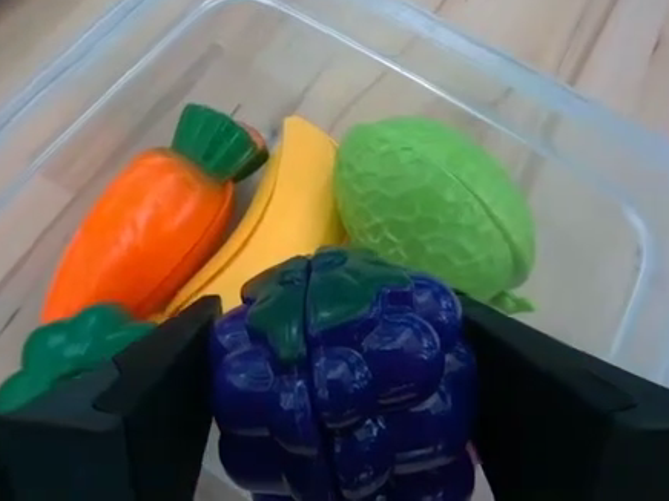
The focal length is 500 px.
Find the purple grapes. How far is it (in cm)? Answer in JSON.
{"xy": [341, 371], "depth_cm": 7.2}
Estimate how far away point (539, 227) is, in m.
0.194
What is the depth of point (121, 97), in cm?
20.8
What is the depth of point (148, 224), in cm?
14.5
